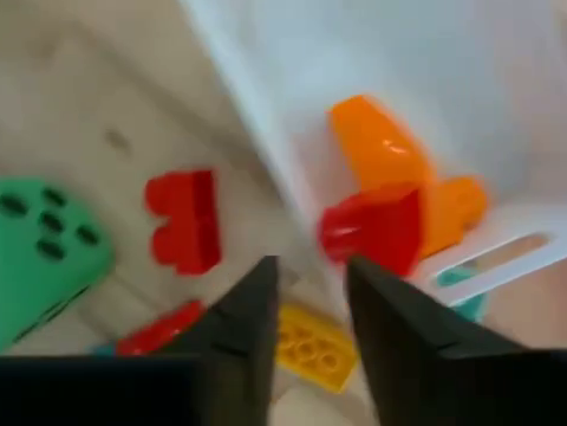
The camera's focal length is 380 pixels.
Along the camera's viewing axis, the red block seen at (372, 231) is 175 millimetres out.
A straight line from the point at (89, 350) to the red block seen at (372, 231) would be 238 millimetres long.
From where the picture was taken, the point at (477, 309) is about 227 millimetres away.
The point at (414, 289) lies at roughly 83 millimetres from the camera.
A string stretched from the point at (284, 288) to the point at (414, 289) would measure 184 millimetres.
